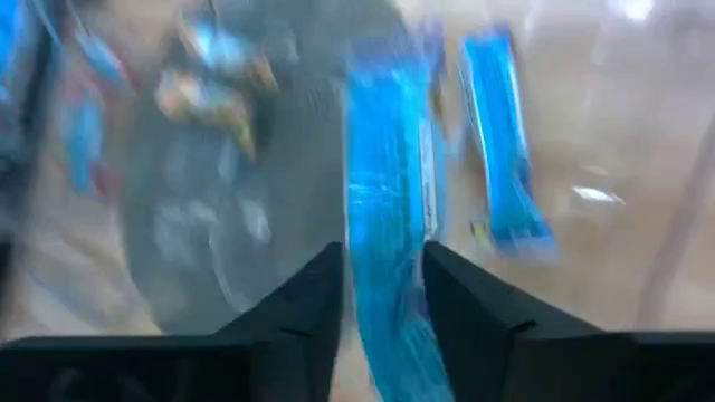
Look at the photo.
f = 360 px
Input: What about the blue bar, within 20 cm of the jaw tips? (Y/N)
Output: Y
